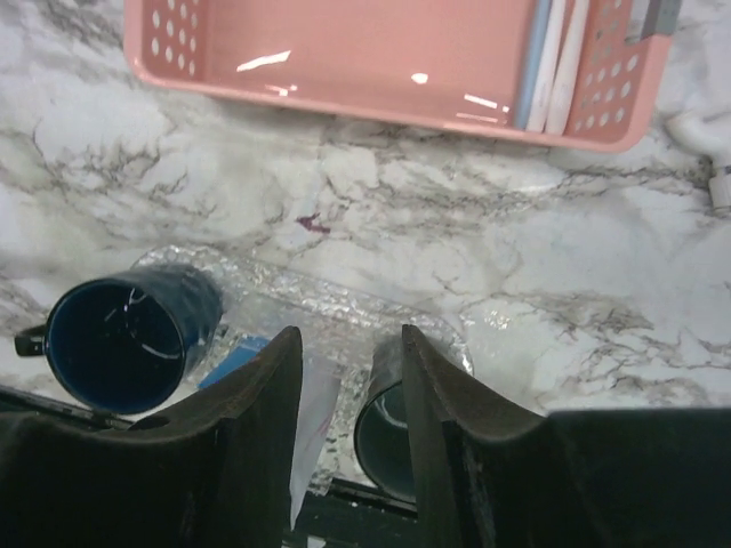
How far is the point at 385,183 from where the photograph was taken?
340 millimetres

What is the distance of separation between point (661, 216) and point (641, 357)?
0.383ft

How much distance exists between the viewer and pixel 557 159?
33.5cm

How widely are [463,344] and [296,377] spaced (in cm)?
25.4

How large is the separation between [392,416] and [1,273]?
337mm

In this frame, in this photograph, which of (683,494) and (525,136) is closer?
(683,494)

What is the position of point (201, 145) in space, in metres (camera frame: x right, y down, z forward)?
(-0.126, -0.099, 0.335)

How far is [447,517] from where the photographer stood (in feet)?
0.216

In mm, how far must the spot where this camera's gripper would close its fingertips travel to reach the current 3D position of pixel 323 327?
209

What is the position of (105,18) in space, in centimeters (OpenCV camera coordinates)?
(-18.9, -18.6, 31.7)

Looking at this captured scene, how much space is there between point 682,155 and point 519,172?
124 mm

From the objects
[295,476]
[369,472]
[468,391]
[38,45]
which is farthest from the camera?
[38,45]

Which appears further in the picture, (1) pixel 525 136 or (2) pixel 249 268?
(2) pixel 249 268

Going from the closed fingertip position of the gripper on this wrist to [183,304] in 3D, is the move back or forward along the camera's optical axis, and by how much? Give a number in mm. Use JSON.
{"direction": "forward", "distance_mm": 138}

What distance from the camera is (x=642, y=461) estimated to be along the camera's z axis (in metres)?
0.031

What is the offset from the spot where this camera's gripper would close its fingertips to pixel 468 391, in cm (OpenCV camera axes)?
(2.6, 0.3, -6.0)

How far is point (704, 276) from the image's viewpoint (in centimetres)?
35.3

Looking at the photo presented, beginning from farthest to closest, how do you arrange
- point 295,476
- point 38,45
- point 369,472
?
point 38,45 → point 369,472 → point 295,476

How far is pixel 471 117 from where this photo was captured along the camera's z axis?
1.077 ft

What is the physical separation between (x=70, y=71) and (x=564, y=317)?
1.384 feet

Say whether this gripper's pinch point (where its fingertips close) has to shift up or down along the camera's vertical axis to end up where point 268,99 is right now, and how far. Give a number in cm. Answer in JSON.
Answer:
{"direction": "up", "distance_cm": 11.9}

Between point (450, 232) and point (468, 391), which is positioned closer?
point (468, 391)

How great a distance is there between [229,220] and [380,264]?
12.3cm

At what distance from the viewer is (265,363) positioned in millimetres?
109

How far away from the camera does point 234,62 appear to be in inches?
12.64

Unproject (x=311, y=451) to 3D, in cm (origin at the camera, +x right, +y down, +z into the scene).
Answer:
(-3.0, 9.0, 23.0)

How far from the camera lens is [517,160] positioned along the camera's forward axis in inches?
13.21
